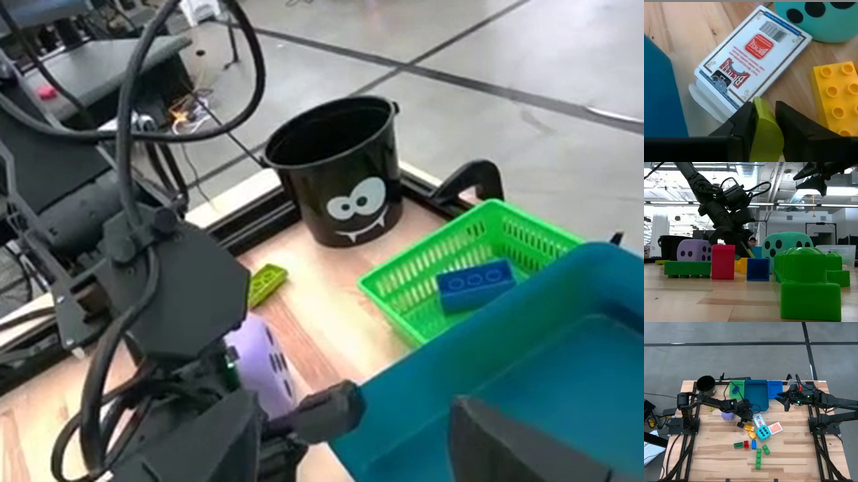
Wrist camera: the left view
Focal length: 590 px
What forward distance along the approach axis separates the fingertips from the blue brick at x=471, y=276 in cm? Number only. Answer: 37.0
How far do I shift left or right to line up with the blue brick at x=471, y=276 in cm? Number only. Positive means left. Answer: -13.0
